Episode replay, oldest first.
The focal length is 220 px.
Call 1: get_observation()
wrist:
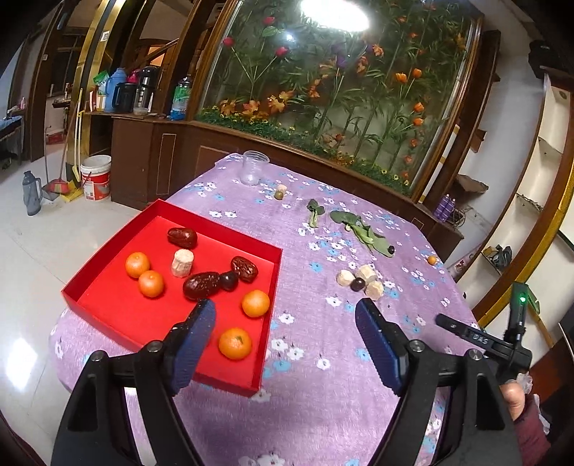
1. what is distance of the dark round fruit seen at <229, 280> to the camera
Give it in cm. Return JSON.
{"estimate_cm": 27.9}
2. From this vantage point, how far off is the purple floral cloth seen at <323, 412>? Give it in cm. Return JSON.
{"estimate_cm": 18.9}
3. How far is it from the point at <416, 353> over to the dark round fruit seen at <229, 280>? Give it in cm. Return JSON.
{"estimate_cm": 24.8}
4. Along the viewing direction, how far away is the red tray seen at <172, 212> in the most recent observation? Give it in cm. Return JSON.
{"estimate_cm": 33.7}
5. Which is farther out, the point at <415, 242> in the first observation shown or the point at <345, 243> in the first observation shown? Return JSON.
{"estimate": "point at <415, 242> in the first observation shown"}
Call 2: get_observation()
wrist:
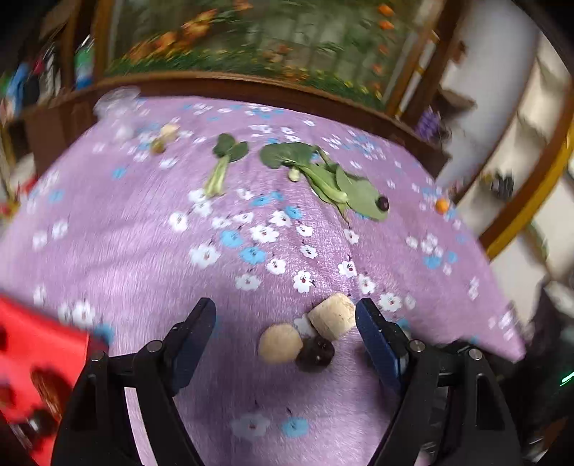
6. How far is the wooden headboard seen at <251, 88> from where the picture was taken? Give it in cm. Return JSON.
{"estimate_cm": 92.4}
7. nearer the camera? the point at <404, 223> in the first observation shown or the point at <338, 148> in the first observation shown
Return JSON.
{"estimate": "point at <404, 223> in the first observation shown"}
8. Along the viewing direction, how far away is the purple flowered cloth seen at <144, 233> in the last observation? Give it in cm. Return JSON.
{"estimate_cm": 18.2}
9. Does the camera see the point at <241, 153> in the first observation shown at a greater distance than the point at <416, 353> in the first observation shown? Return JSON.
{"estimate": true}
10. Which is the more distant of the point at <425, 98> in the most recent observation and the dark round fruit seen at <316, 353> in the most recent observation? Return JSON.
{"estimate": "point at <425, 98> in the most recent observation"}
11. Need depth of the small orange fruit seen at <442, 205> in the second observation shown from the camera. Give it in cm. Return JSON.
{"estimate_cm": 38.6}
